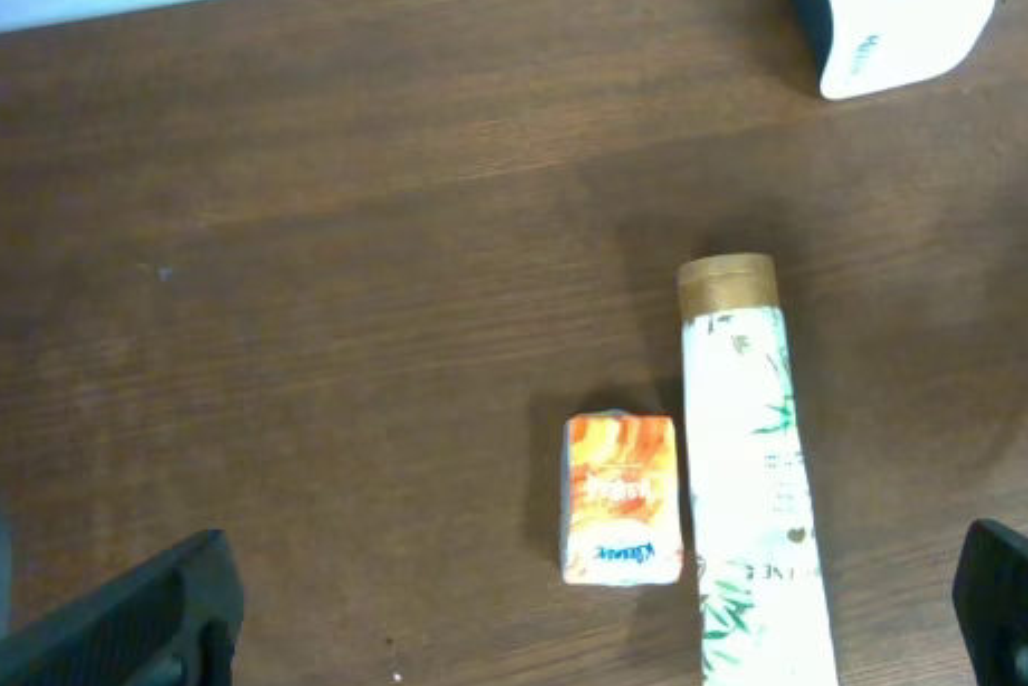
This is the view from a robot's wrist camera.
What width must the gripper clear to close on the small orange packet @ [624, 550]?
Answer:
About 5.3 cm, judging by the image.
